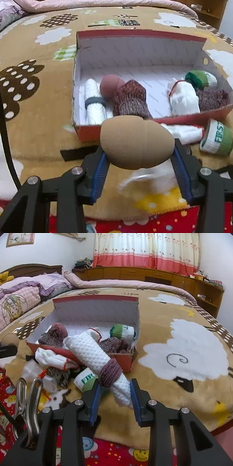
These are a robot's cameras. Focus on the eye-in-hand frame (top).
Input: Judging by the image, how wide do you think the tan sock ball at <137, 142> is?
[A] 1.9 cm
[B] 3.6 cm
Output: B
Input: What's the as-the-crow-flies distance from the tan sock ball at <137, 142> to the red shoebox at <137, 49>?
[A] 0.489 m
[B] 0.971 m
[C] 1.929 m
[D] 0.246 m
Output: D
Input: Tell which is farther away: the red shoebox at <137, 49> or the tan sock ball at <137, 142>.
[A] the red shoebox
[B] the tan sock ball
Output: A
